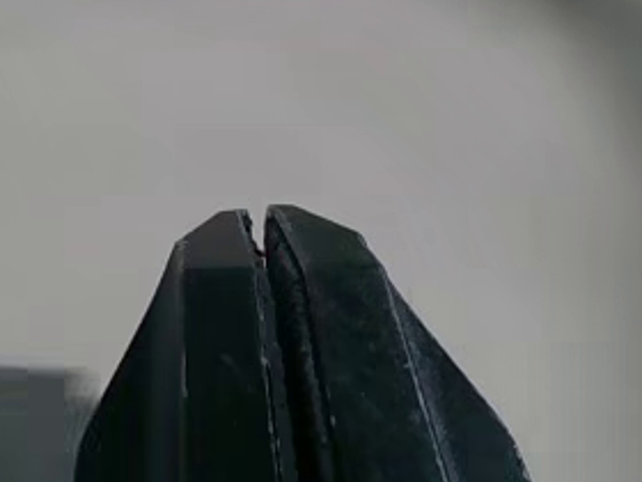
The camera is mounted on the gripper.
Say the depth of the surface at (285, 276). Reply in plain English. Judging by eye, the surface at (285, 276) is 78 millimeters from the camera.
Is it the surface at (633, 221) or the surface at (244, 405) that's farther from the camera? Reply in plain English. Of the pair the surface at (633, 221) and the surface at (244, 405), the one farther out is the surface at (633, 221).
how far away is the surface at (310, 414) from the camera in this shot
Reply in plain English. Relative to the camera, the surface at (310, 414) sits at a depth of 66 millimeters.
